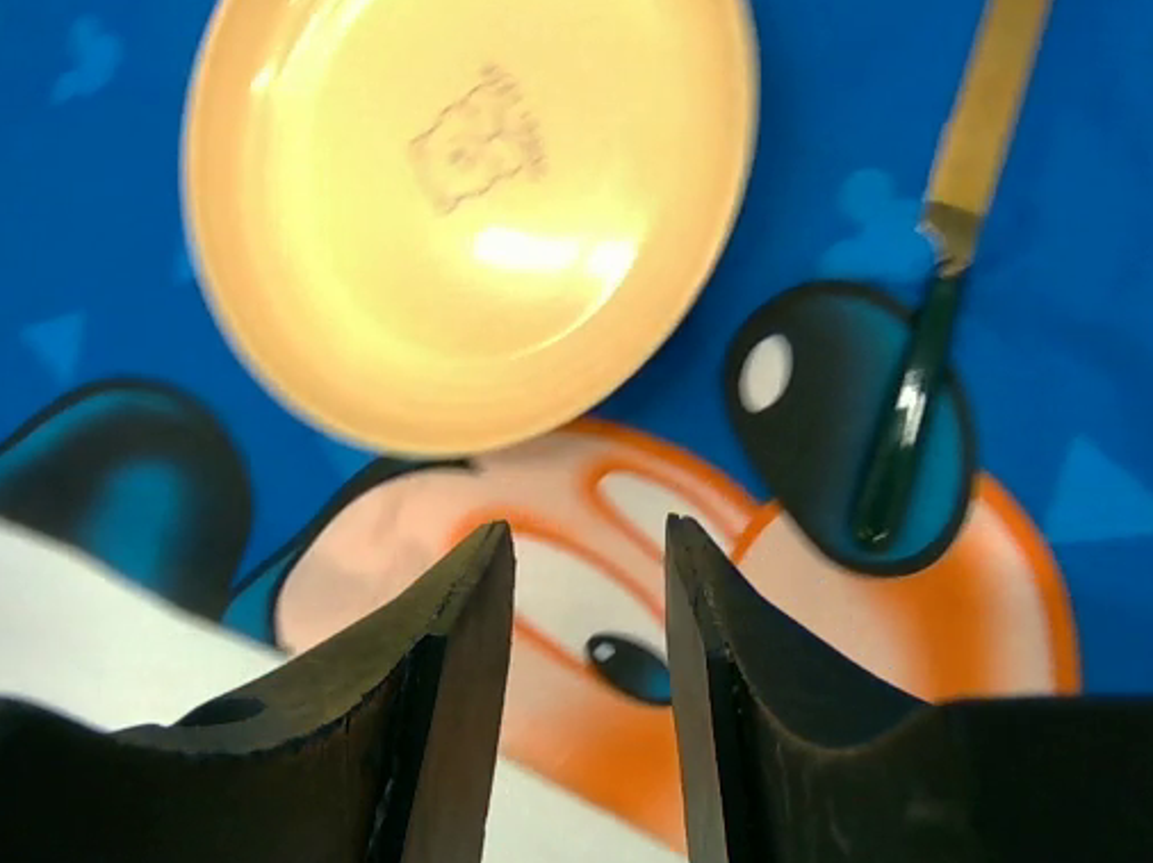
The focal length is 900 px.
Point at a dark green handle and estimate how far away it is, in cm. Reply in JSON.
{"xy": [892, 472], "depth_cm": 25.8}
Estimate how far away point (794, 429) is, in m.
0.268
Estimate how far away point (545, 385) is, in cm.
27.9
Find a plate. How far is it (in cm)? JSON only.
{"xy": [470, 108], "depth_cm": 29.3}
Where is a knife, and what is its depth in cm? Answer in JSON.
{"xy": [971, 151], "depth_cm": 24.7}
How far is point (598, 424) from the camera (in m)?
0.287
